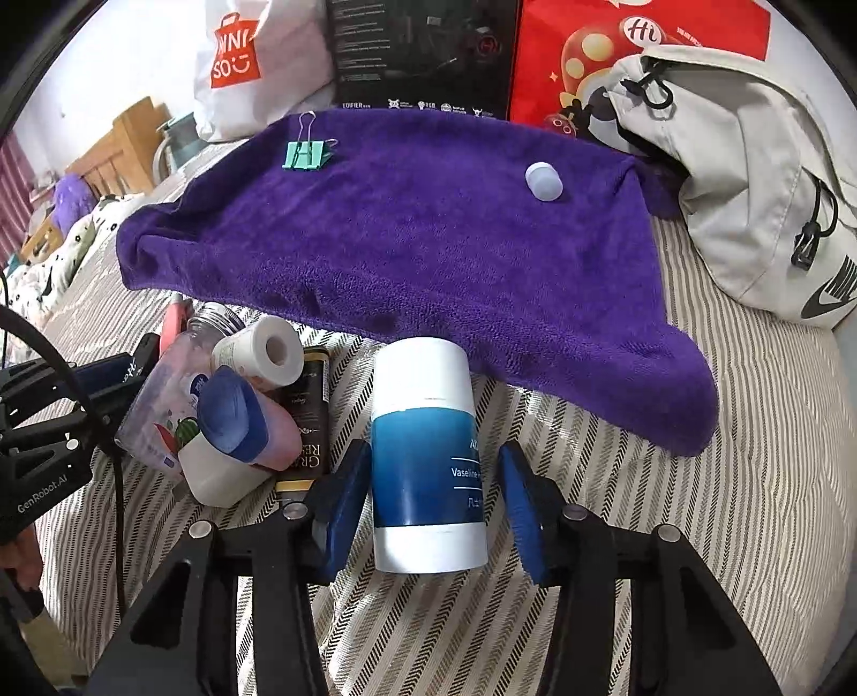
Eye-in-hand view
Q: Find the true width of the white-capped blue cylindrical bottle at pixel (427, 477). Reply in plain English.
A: It measures about 3.2 centimeters.
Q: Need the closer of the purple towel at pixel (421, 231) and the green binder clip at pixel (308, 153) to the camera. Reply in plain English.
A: The purple towel.
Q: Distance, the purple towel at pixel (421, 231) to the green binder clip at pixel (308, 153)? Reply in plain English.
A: roughly 14.7 centimeters
